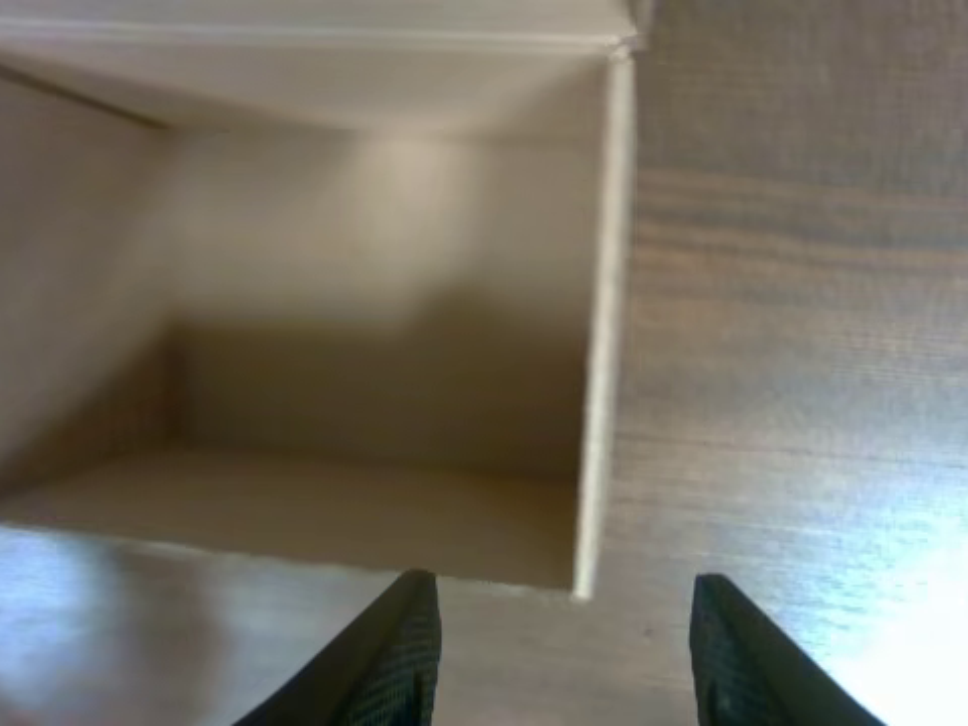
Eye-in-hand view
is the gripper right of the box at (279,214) yes
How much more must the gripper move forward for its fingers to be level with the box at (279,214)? Estimated 0.195 metres.
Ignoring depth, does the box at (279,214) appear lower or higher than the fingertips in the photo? In the photo, the box at (279,214) appears higher than the fingertips.
